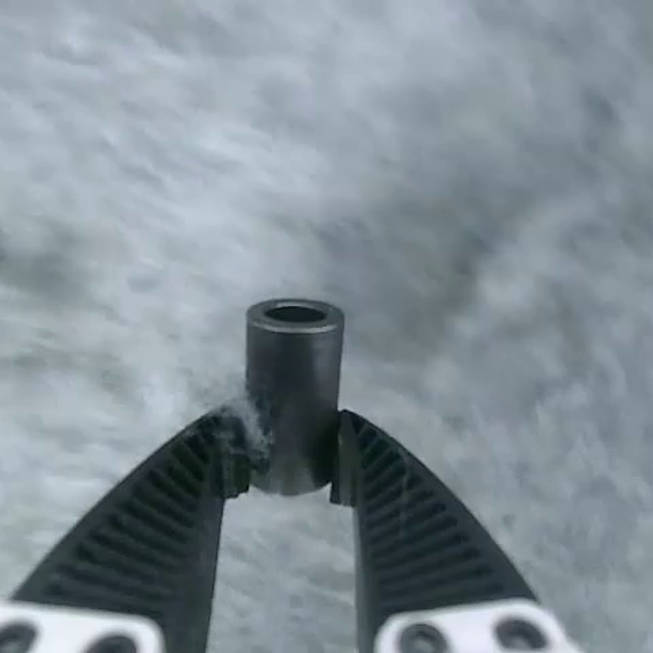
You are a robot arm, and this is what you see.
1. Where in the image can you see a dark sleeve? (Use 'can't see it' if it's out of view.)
x=295, y=369
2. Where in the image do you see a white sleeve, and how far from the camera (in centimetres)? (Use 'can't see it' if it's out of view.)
can't see it
